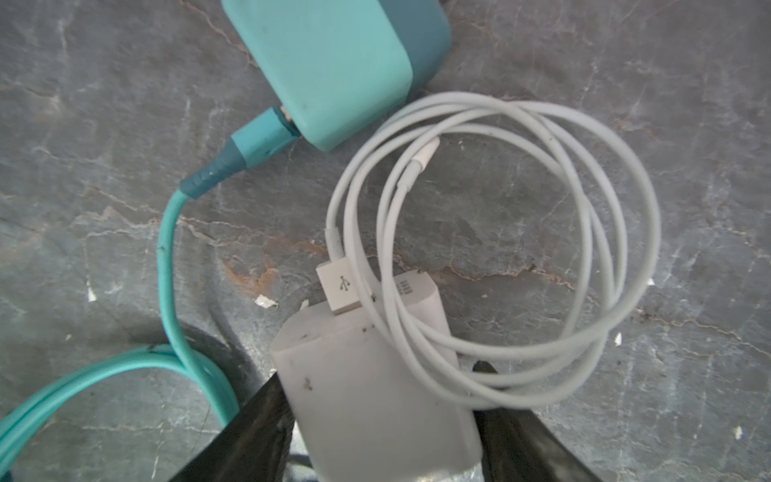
Prompt: To line the hand up with the teal block adapter at (333, 67), how far left or right, and how far up or down?
Response: 1.3 centimetres to the left and 9.2 centimetres up to line up with the teal block adapter at (333, 67).

Prompt: How much does the wrist need to advance for the fingertips to be even with the teal block adapter at (333, 67)?
Response: About 1.8 centimetres, forward only.

